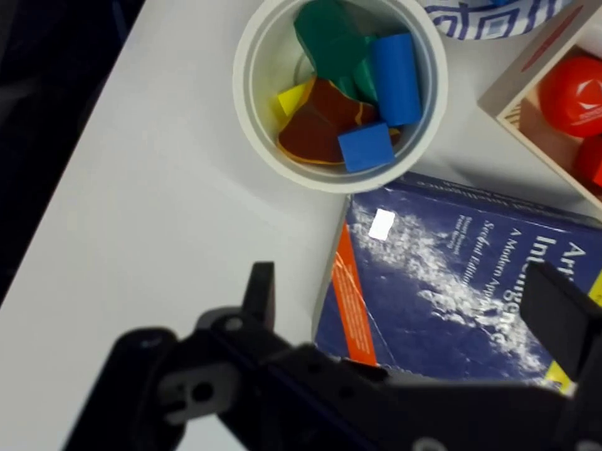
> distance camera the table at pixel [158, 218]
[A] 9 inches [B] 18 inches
[B] 18 inches
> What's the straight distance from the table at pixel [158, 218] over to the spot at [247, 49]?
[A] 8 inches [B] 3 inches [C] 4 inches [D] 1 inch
[A] 8 inches
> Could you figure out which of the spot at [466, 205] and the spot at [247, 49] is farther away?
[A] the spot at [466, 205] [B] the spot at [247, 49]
[A] the spot at [466, 205]
